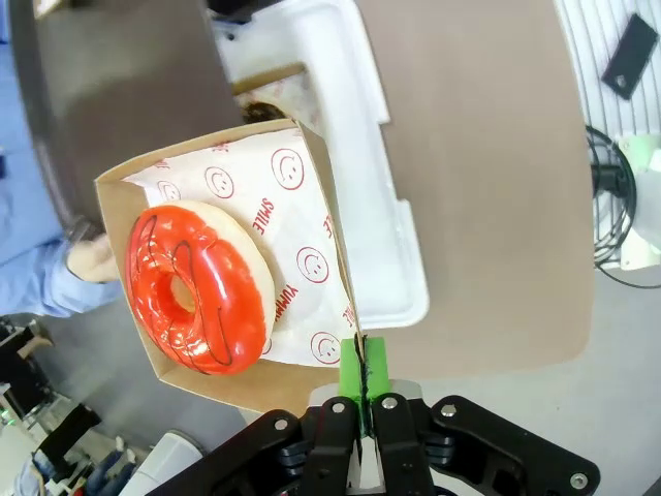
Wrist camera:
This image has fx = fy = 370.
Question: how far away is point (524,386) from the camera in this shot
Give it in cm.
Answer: 135.9 cm

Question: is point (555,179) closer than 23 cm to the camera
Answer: no

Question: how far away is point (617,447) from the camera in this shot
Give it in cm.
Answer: 142.3 cm

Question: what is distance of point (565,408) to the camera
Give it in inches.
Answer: 53.9 in

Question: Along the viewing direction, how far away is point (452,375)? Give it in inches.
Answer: 21.5 in

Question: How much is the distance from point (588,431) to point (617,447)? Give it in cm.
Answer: 36.4 cm

